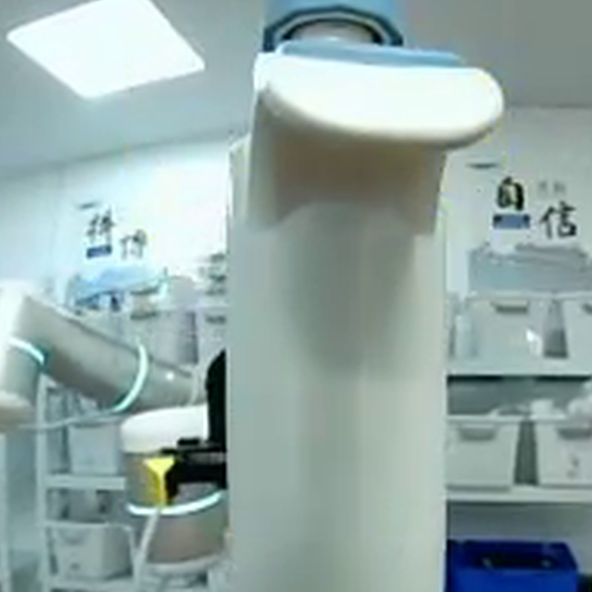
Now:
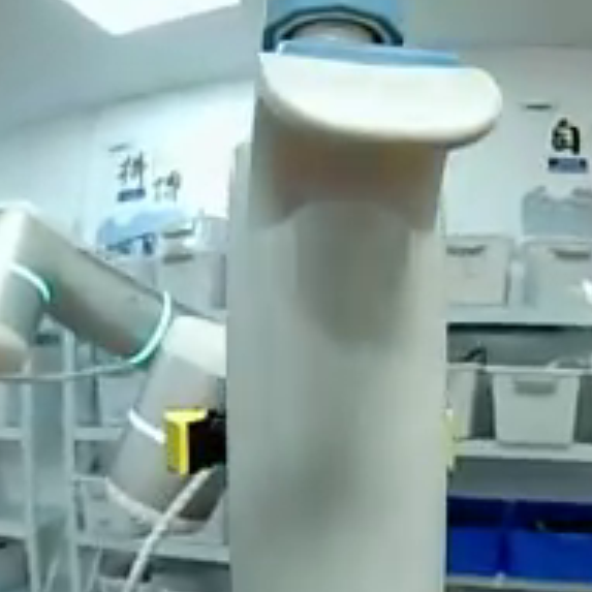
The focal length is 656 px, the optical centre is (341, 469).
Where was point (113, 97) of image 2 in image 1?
[82, 155]
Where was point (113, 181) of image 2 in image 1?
[81, 237]
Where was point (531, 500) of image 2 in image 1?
[478, 539]
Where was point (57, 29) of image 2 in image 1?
[31, 90]
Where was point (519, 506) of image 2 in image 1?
[466, 545]
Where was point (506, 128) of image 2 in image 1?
[453, 187]
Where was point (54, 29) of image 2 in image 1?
[28, 90]
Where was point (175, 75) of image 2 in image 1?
[141, 136]
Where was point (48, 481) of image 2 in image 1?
[21, 527]
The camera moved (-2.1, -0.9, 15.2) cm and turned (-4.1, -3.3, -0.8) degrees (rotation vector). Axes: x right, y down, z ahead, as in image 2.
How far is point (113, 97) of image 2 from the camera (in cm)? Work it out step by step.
Match in image 1: (82, 155)
Lens distortion: too large to triangulate
Depth by eye ≈ 283.4 cm
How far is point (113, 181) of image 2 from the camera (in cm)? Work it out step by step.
Match in image 1: (81, 237)
Lens distortion: too large to triangulate
Depth by eye ≈ 286.4 cm
